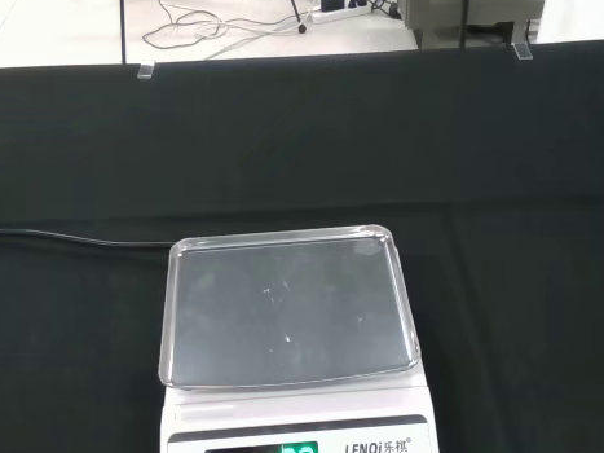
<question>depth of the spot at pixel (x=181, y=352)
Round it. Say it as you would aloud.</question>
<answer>fifty-six centimetres</answer>
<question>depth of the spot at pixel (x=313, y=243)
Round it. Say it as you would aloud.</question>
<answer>sixty-five centimetres</answer>
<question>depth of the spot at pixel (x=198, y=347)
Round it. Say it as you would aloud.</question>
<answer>fifty-seven centimetres</answer>
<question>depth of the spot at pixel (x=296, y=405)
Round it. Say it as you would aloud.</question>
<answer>fifty-four centimetres</answer>
